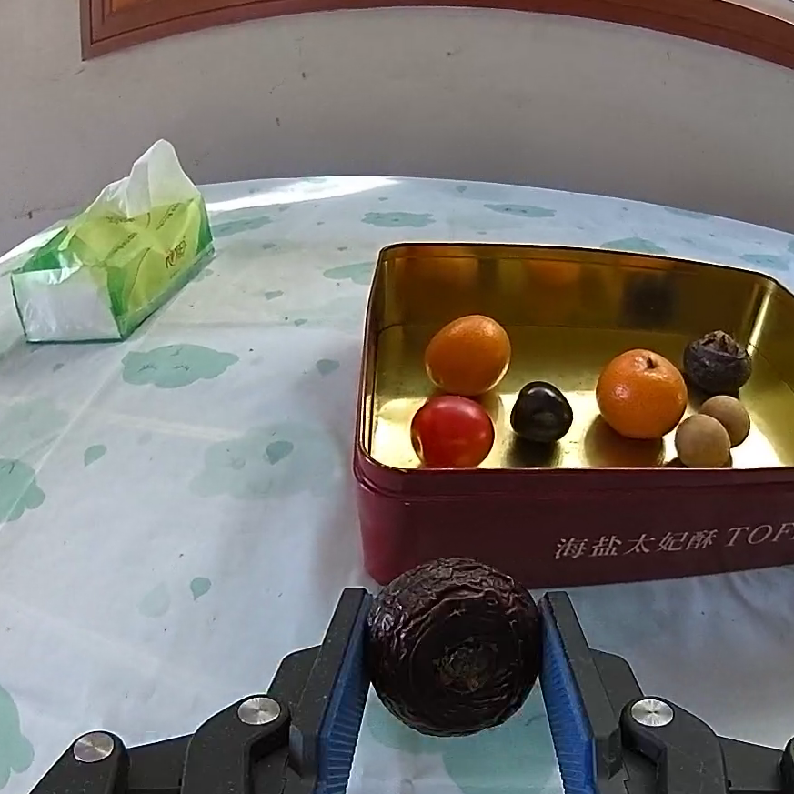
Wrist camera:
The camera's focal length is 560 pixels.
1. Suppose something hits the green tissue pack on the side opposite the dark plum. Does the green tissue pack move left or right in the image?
right
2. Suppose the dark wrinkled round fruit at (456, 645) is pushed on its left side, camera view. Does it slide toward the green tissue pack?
no
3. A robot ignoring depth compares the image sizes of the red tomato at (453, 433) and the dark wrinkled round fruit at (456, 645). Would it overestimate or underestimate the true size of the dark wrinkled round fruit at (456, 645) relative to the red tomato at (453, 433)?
overestimate
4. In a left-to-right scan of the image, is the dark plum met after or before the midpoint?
after
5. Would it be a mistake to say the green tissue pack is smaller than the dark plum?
yes
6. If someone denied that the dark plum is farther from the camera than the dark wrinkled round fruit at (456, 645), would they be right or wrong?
wrong
